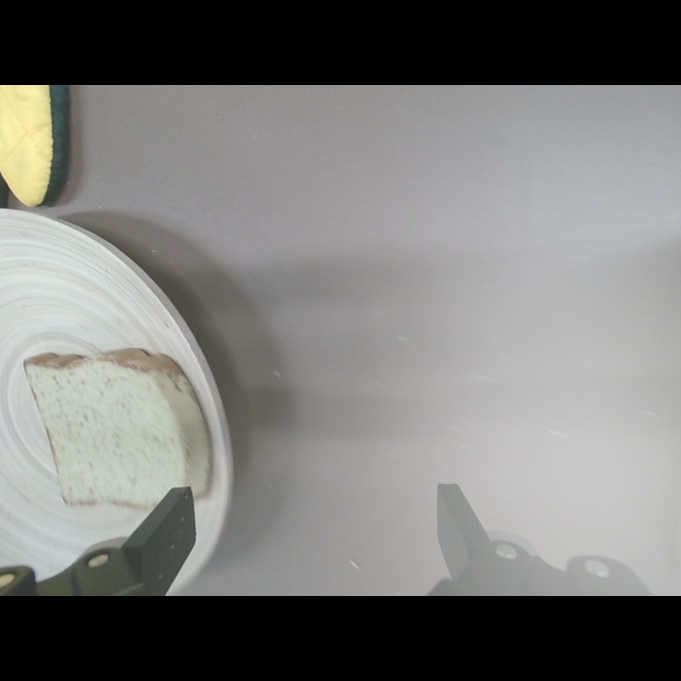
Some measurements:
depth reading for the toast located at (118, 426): 27.5cm.
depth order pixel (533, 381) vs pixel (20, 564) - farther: Pixel (20, 564).
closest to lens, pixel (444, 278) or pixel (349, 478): Pixel (444, 278).
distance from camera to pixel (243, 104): 24.8cm.
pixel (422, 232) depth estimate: 24.0cm.
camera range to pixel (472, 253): 23.6cm.
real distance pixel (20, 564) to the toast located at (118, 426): 19.8cm.
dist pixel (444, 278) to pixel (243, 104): 16.1cm.
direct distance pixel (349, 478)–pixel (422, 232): 17.2cm.
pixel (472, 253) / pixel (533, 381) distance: 8.4cm.
